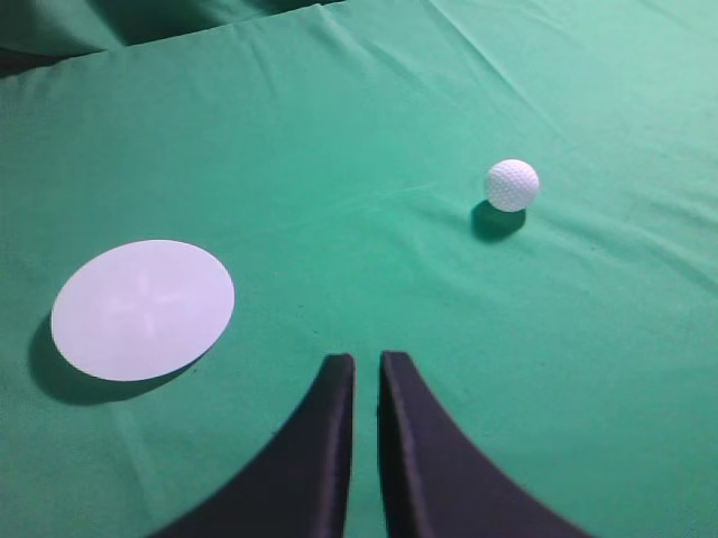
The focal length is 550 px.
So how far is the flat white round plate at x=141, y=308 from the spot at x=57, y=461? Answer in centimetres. 10.6
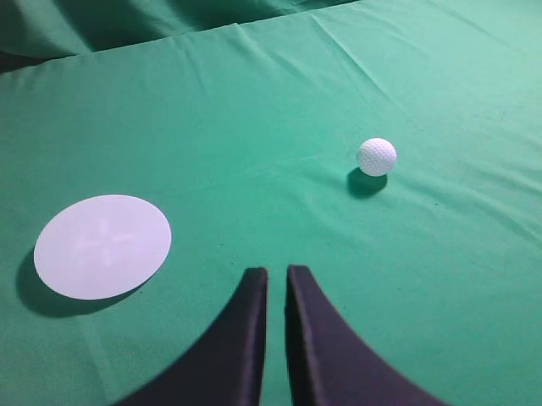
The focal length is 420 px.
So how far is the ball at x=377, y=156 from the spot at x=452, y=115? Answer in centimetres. 15.7
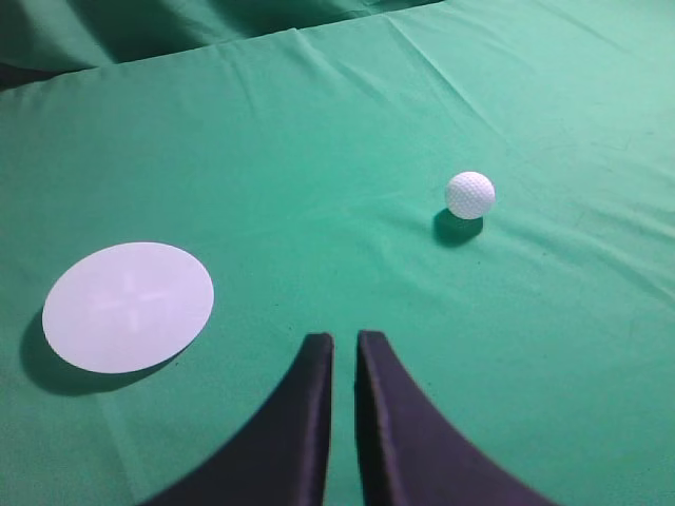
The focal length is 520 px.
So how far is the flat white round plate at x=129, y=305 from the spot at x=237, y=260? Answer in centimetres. 8.8
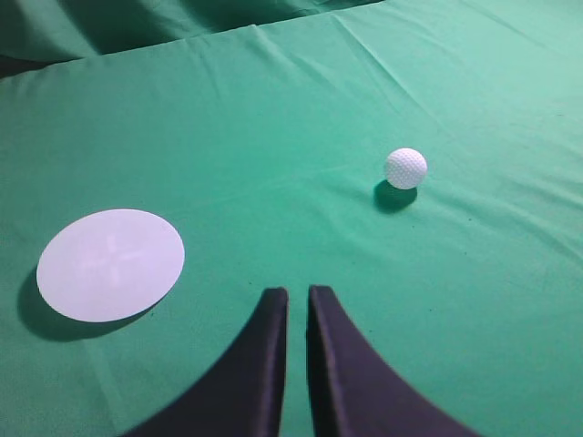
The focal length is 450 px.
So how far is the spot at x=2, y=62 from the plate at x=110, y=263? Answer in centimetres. 42.7
